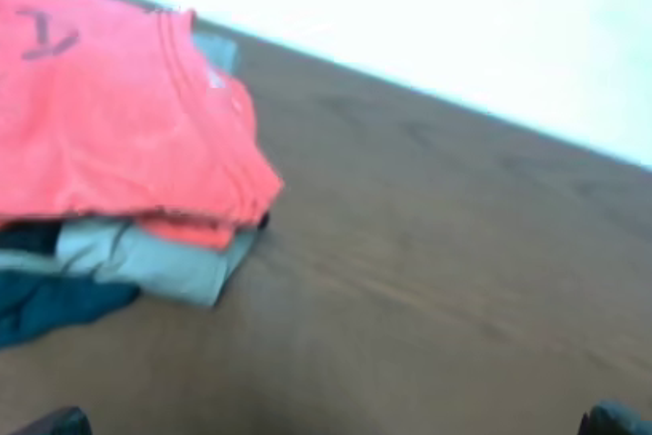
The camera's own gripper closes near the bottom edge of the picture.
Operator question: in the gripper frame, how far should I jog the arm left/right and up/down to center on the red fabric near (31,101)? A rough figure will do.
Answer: It's 151 millimeters left and 25 millimeters up in the gripper's frame.
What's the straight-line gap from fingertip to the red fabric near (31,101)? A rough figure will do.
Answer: 243 millimeters from the fingertips.
